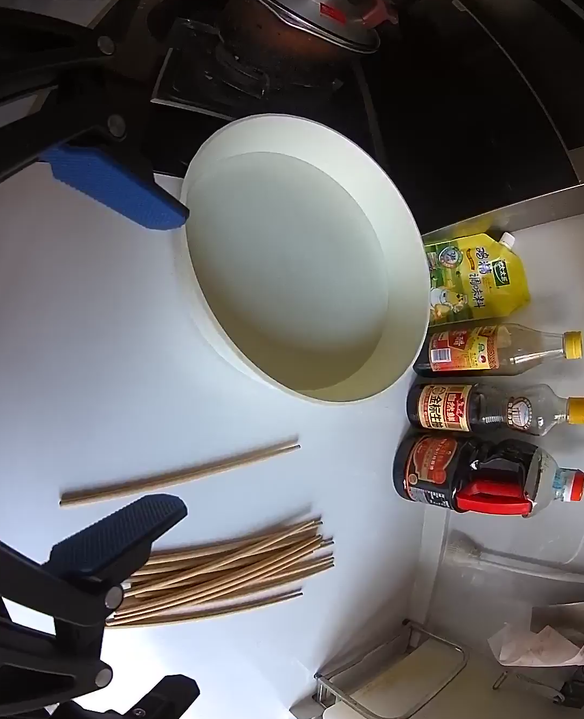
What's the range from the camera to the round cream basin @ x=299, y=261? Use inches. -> Approximately 12.9 in.
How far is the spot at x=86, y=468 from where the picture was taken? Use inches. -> Approximately 8.8 in.
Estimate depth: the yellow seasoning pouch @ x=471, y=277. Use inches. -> Approximately 16.5 in.
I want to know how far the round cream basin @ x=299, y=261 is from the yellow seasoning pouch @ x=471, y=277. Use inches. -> Approximately 10.6 in.
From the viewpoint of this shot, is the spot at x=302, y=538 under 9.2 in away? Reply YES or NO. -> NO.
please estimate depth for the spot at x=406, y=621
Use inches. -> Approximately 17.6 in.
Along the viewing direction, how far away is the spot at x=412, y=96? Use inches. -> Approximately 15.8 in.
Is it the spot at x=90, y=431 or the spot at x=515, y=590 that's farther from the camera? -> The spot at x=515, y=590.
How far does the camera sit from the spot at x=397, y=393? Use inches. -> Approximately 17.2 in.
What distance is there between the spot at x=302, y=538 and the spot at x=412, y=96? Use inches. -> Approximately 26.8 in.
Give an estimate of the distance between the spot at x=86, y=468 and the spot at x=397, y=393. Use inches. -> Approximately 15.0 in.
